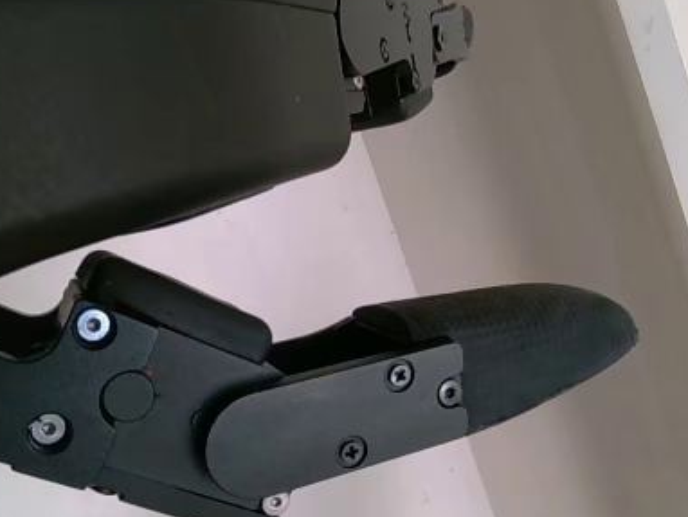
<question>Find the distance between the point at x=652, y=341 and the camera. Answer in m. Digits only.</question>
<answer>0.518</answer>
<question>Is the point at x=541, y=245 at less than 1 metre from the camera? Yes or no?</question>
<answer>Yes.</answer>
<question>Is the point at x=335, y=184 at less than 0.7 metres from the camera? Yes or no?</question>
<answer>Yes.</answer>
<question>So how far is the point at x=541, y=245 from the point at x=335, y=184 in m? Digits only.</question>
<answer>0.168</answer>
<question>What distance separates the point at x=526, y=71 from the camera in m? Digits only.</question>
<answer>0.522</answer>
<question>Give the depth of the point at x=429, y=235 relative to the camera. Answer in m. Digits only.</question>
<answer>0.553</answer>
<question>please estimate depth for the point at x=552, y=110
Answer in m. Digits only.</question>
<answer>0.520</answer>
